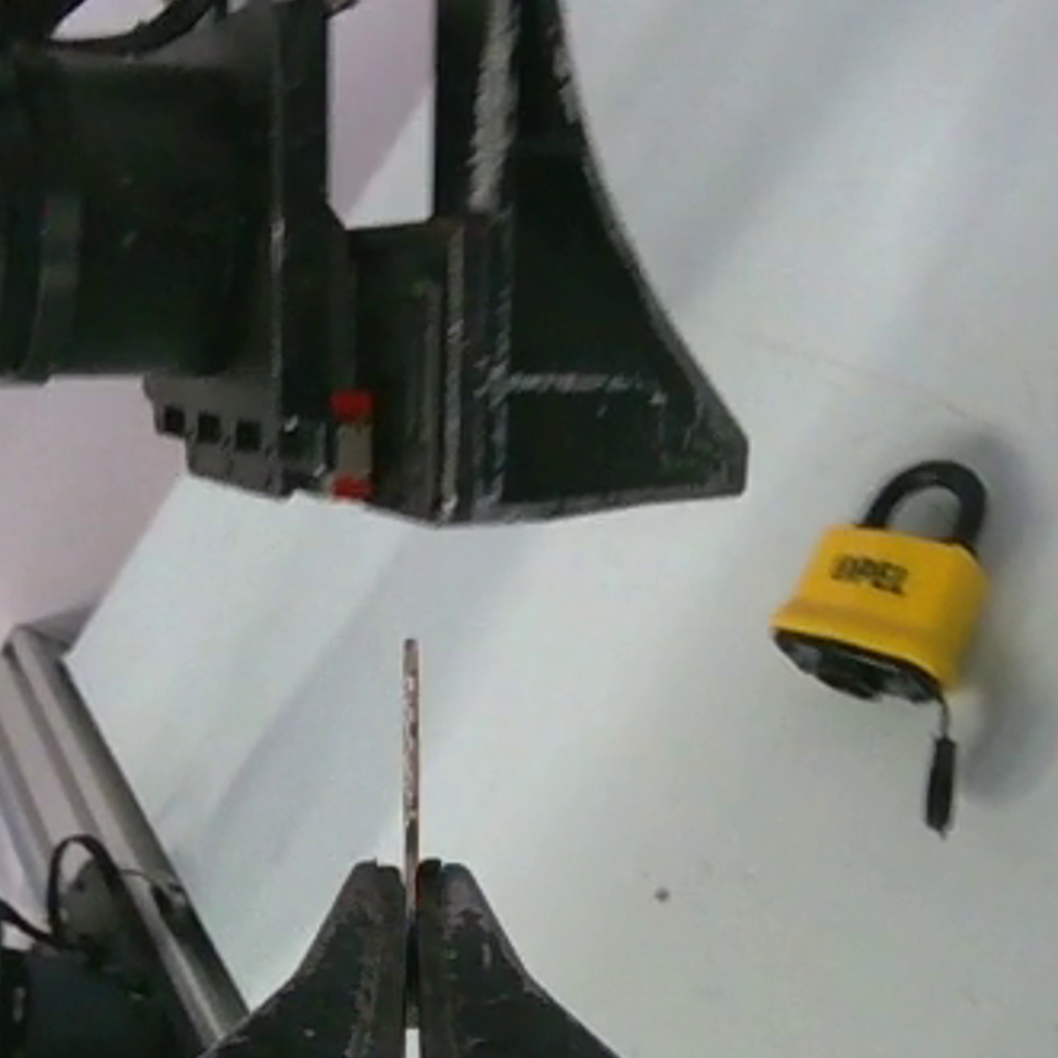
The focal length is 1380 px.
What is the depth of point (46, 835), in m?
0.673
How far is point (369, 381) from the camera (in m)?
0.249
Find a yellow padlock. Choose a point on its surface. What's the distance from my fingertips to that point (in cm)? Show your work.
Where the fingertips would meet: at (415, 893), depth ≈ 14.9 cm
Yellow padlock: at (874, 624), depth ≈ 35.2 cm
Ahead = object depth − fingertip depth = 35.2 − 14.9 = 20.3 cm
Right of the fingertips ≈ 11.7 cm
Down from the fingertips ≈ -4.5 cm
Distance = √(ahead² + right² + down²) = √(20.3² + 11.7² + (-4.5)²) = 23.9 cm
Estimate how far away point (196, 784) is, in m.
0.605
